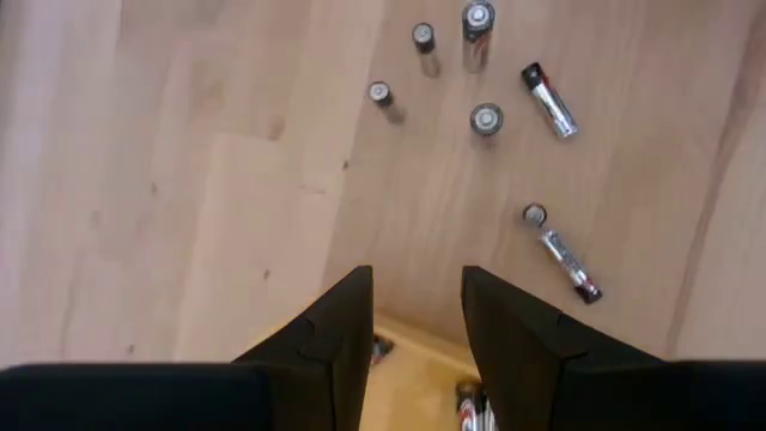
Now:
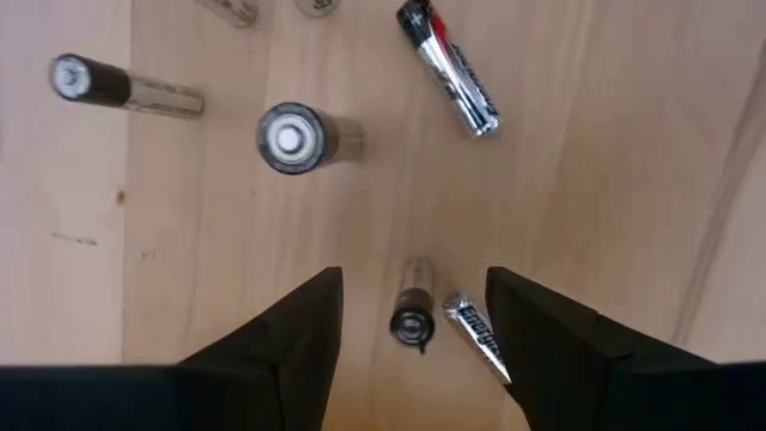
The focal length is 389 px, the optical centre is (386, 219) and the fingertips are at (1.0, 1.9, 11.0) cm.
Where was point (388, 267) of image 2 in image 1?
[505, 214]
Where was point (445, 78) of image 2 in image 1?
[548, 106]
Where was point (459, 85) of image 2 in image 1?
[555, 109]
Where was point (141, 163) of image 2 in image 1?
[362, 146]
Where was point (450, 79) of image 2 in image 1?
[551, 106]
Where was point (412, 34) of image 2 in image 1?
[529, 82]
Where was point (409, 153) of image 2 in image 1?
[522, 148]
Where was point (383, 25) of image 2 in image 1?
[512, 78]
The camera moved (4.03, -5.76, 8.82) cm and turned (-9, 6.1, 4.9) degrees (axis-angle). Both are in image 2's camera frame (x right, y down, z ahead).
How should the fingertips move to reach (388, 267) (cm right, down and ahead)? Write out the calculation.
Match in image 1: (505, 214)
Lens distortion: small
Without the rotation = (505, 214) rotated by (9, -6.1, -4.9) degrees = (459, 145)
Disparity in y = 145 − 267 = -122 px
Pixels from centre = 145 − 219 = -74 px
Depth = (focal length × move down − pixels from centre × move ahead) / disparity = (389 × (-5.76) − (-74) × 8.82) / (-122) = (-2240.64 − (-652.68)) / (-122) = -1587.96 / (-122) = 13.0 cm
Right of the camera = (x − centre x) × depth / focal length = (388 − 386) × 13.0 / 389 = 0.1 cm
Down from the camera = (y − centre y) × depth / focal length = (267 − 219) × 13.0 / 389 = 1.6 cm
Offset = (right, down, depth) − fingertips = (0.1, 1.6, 13.0) − (1.0, 1.9, 11.0) = (-0.9, -0.3, 2.0) cm
Between the fingers? no
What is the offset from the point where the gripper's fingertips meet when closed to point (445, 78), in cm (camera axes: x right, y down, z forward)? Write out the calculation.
Match in image 1: (548, 106)
Lens distortion: small
Without the rotation = (548, 106) rotated by (9, -6.1, -4.9) degrees = (497, 29)
Disparity in x = 497 − 445 = 52 px
Pixels from centre = 497 − 386 = 111 px
Depth = (focal length × move right − pixels from centre × move ahead) / disparity = (389 × 4.03 − 111 × 8.82) / 52 = (1567.67 − 979.02) / 52 = 588.65 / 52 = 11.3 cm
Right of the camera = (x − centre x) × depth / focal length = (445 − 386) × 11.3 / 389 = 1.7 cm
Down from the camera = (y − centre y) × depth / focal length = (78 − 219) × 11.3 / 389 = -4.1 cm
Offset = (right, down, depth) − fingertips = (1.7, -4.1, 11.3) − (1.0, 1.9, 11.0) = (0.7, -6.0, 0.3) cm
Between the fingers? no
